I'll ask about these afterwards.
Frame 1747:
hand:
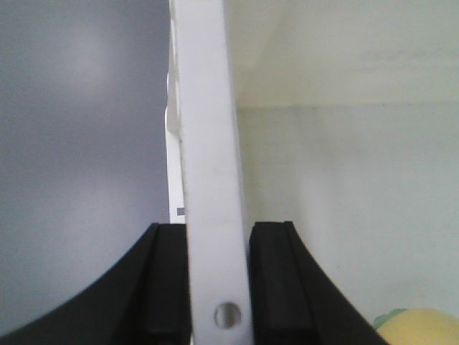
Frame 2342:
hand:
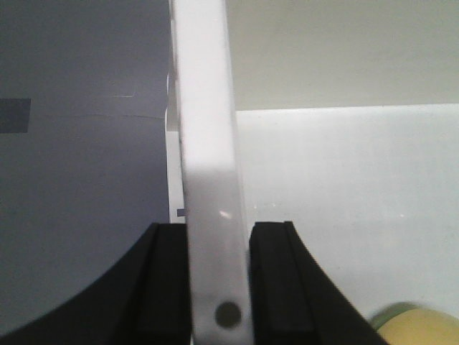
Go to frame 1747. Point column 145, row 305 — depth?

Point column 145, row 305 sits about 78mm away.

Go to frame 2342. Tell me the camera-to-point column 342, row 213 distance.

Estimated at 332mm.

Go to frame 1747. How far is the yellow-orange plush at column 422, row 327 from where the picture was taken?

Estimated at 246mm.

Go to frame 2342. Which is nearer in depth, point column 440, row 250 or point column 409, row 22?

point column 409, row 22

